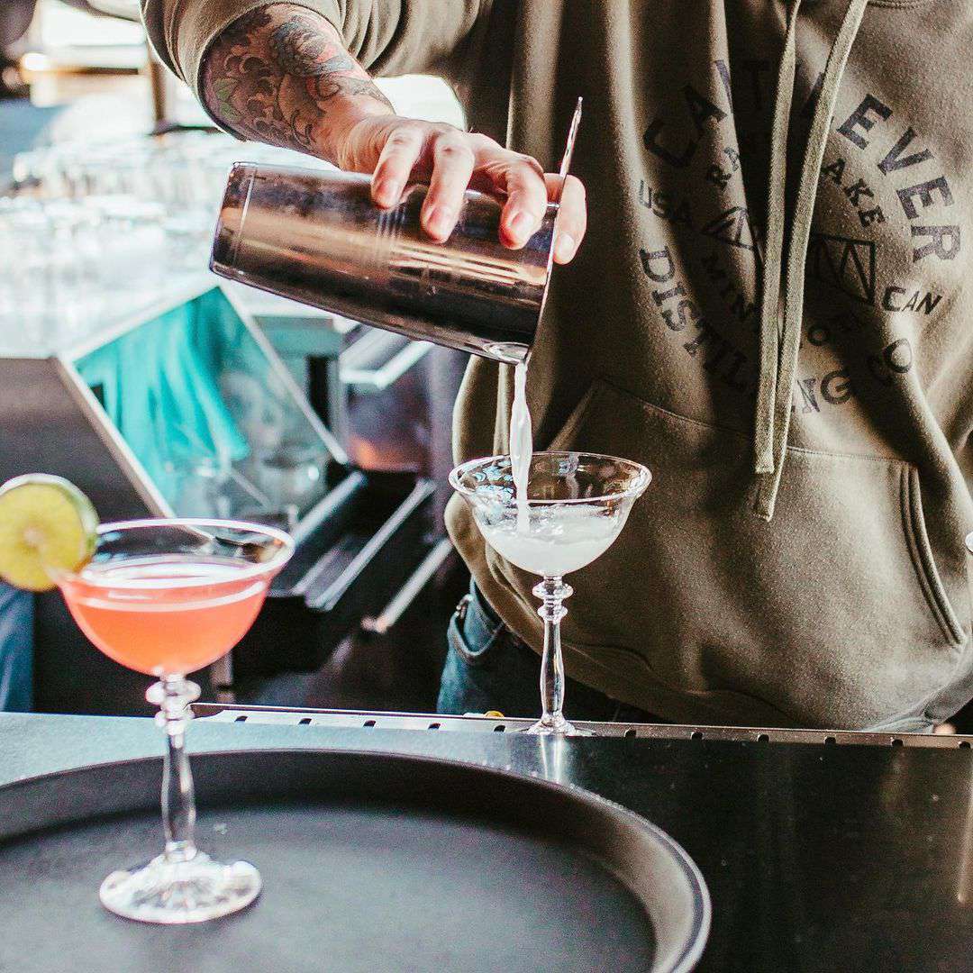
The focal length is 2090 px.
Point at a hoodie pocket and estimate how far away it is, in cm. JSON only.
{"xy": [764, 580], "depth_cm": 121.6}
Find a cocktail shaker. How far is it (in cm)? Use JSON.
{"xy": [386, 257], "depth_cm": 103.9}
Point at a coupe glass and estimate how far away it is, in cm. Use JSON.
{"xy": [171, 640], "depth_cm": 91.6}
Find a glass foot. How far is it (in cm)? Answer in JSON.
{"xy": [180, 890], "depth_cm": 89.4}
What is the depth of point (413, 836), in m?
0.933
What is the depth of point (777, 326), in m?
1.169
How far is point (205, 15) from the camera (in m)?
1.142
